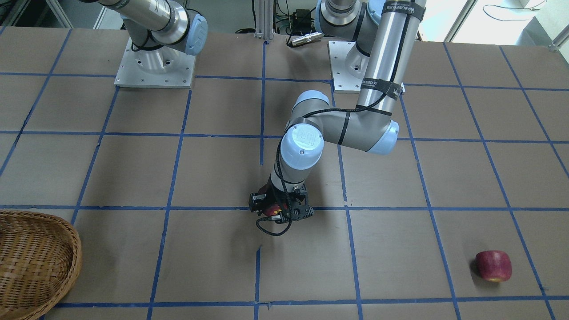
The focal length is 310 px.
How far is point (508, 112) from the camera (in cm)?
106.7
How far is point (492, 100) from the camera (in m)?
1.093
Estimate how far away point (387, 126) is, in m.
0.620
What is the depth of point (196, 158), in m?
0.925
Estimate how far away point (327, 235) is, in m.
0.825
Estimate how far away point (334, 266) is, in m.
0.787
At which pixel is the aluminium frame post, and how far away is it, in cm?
(264, 8), 108.6 cm
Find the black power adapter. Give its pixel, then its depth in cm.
(301, 21), 223.2 cm
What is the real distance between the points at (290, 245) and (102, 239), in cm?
48.4
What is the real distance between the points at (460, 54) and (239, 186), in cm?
100.9
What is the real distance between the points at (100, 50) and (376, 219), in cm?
111.6
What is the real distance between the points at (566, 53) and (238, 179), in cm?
260.6
